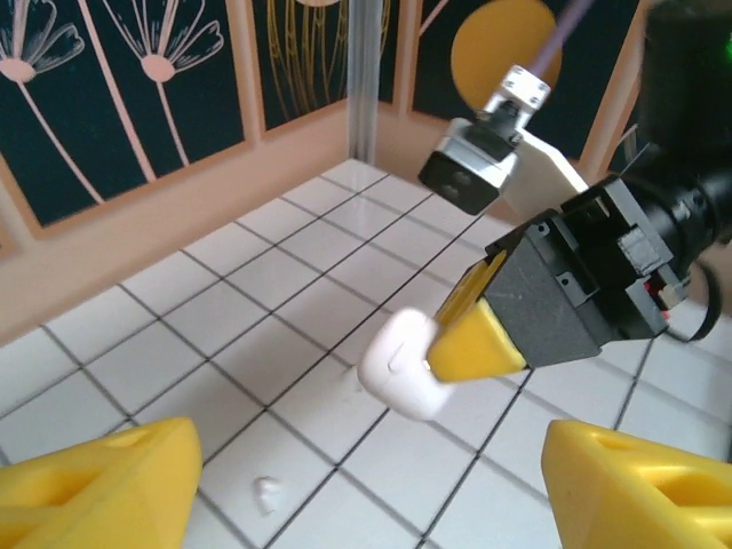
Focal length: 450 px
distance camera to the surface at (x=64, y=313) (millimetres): 569
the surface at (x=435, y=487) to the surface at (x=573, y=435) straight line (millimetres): 385
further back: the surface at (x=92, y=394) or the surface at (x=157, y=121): surface at (x=157, y=121)
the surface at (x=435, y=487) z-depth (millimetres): 425
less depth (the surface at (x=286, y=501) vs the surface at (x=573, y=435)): surface at (x=573, y=435)
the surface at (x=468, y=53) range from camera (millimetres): 715
